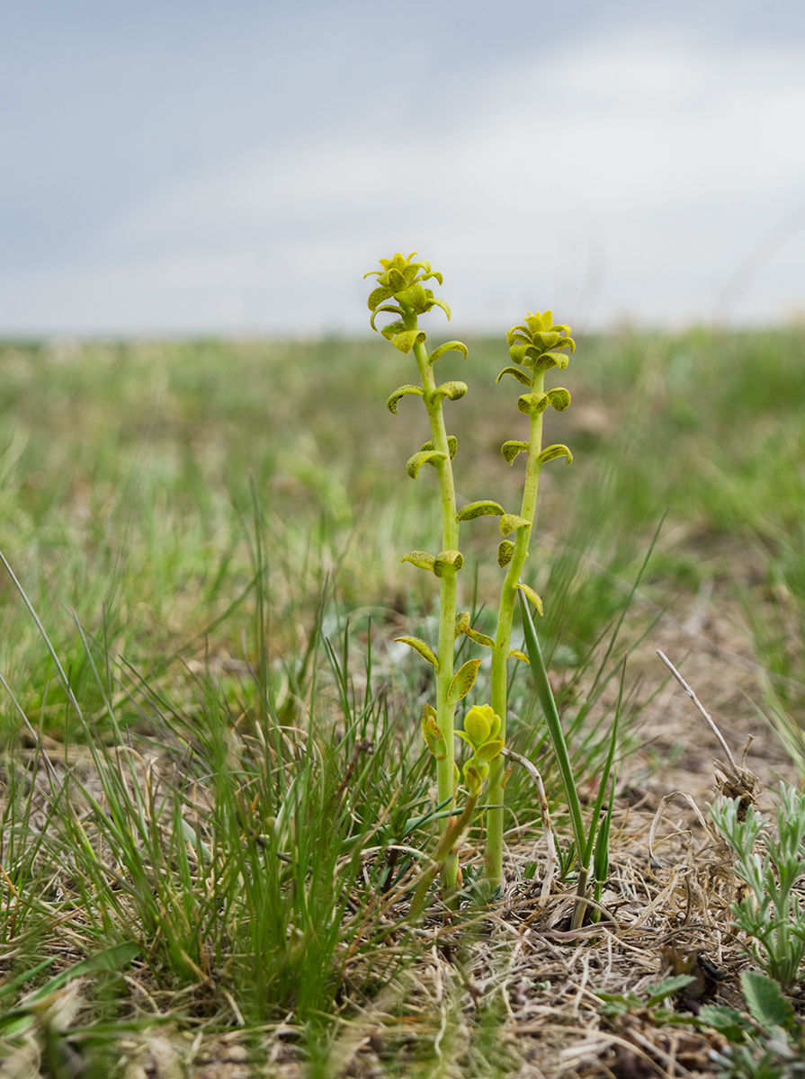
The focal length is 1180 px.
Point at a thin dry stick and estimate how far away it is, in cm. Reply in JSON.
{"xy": [544, 818], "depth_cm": 32.9}
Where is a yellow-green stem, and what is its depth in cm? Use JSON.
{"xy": [443, 602], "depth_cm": 32.7}
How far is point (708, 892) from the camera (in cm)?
33.8
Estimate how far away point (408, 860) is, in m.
0.35
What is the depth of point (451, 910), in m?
0.33
